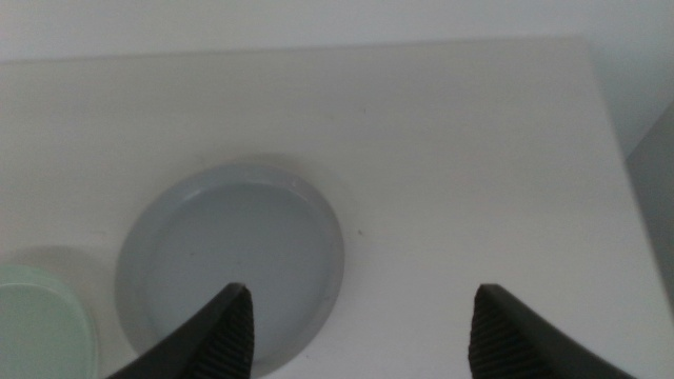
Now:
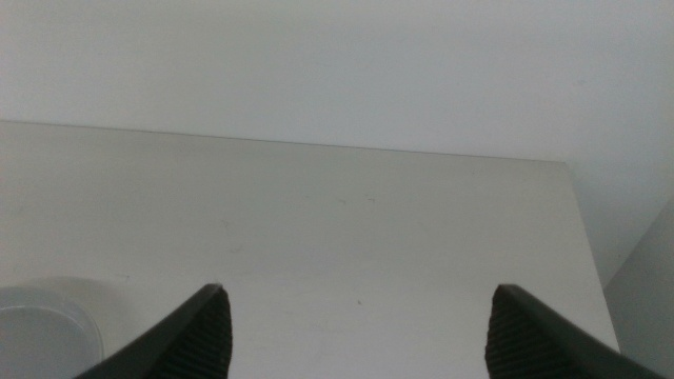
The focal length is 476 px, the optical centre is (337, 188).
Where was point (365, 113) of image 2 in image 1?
out of view
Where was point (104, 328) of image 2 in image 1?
[85, 296]
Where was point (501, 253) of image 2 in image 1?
[520, 147]
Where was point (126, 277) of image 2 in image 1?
[98, 234]
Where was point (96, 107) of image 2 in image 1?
[22, 33]
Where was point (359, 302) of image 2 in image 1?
[361, 229]
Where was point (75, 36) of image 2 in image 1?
out of view
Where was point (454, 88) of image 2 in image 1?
out of view
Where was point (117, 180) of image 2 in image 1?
[66, 119]
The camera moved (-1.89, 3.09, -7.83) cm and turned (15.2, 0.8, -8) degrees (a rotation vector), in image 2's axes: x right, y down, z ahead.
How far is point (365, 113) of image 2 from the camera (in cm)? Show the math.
In image 1: out of view, so can't triangulate
Depth: about 57.9 cm
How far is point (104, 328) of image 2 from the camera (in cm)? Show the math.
In image 1: (85, 296)
Lens distortion: small
With the camera's turn undone = (85, 296) rotated by (-15.2, -0.8, 8) degrees = (29, 399)
Disparity in x = 29 - 104 = -75 px
Pixels from centre = 29 - 337 = -308 px
Depth = (focal length * move right - pixels from centre * move ahead) / disparity = (476 * (-1.89) - (-308) * (-7.83)) / (-75) = (-899.64 - 2411.64) / (-75) = -3311.28 / (-75) = 44.2 cm
